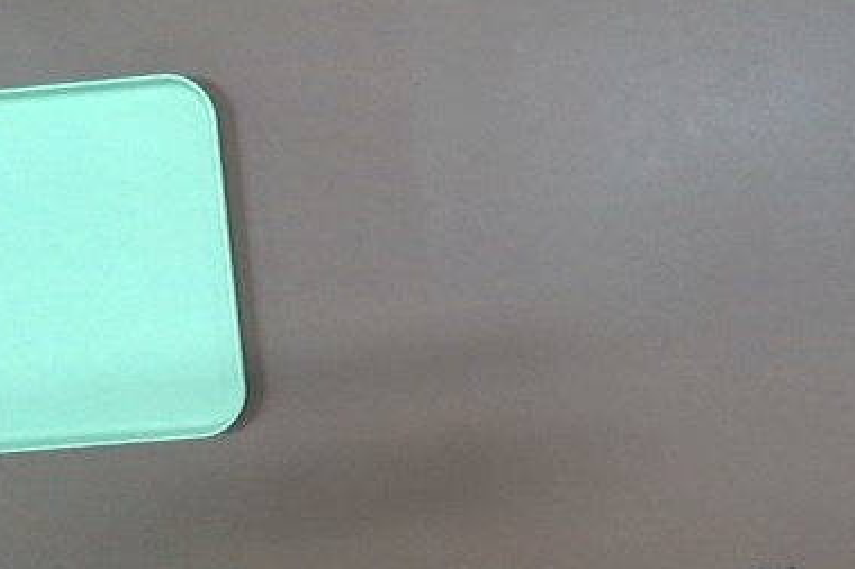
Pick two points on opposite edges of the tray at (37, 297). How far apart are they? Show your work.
Real span ≈ 26.6 cm
Opposite edges: (13, 90), (41, 448)
Apparent span = √((41 - 13)² + (448 - 90)²) = 359 px
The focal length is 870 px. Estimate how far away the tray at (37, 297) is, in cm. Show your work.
Depth = focal length · real span / apparent span = 870 · 26.6 / 359 = 64.5 cm
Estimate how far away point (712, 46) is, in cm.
61.9
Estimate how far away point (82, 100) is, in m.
0.629
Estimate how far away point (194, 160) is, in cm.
63.1
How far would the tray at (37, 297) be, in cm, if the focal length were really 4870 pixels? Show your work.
Depth = focal length · real span / apparent span = 4870 · 26.6 / 359 = 360.8 cm
